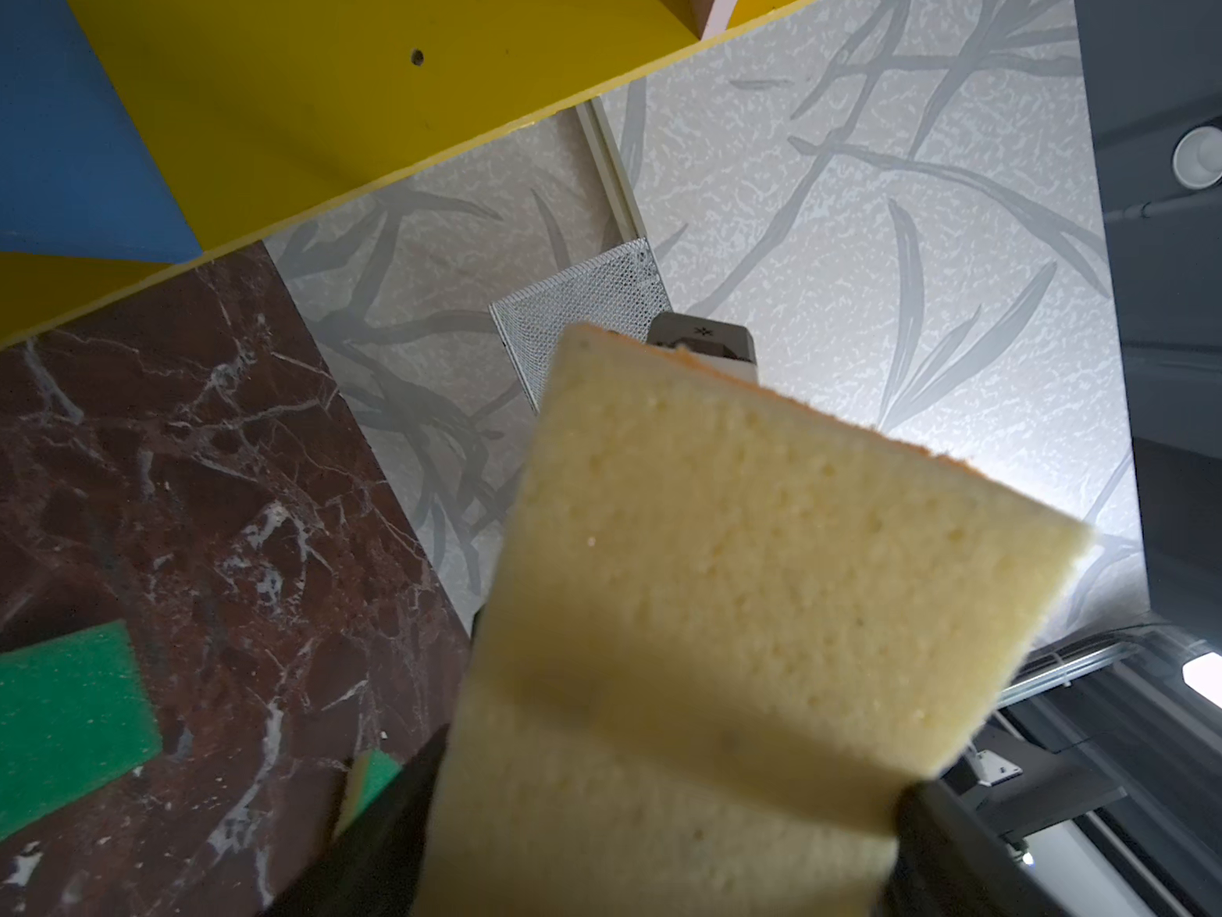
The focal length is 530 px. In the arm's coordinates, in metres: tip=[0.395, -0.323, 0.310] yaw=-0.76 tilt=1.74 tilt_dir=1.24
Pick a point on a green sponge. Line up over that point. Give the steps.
Green sponge: pixel (41, 710)
Where the gripper would land: left of the image
Error right in the image ≈ -0.052 m (as if seen from straight overhead; perspective puts the point's pixel right of the landing spot)
Error up in the image ≈ 0.133 m
Image right, in the arm's axes = (cos(yaw), sin(yaw)) = (cos(-0.76), sin(-0.76)) = (0.725, -0.689)
Image up, in the arm's axes = (-sin(yaw), cos(yaw)) = (0.689, 0.725)
Move = error right × image right + error up × image up = -0.052 × (0.725, -0.689) + 0.133 × (0.689, 0.725) = (0.054, 0.132) m
Goal = tip + move = (0.395, -0.323) + (0.054, 0.132) = (0.449, -0.191) m
Length of the move = √(0.054² + 0.132²) = 0.143 m
Lined up before moving (within 0.02 m)? 0.143 ≥ 0.02, so no
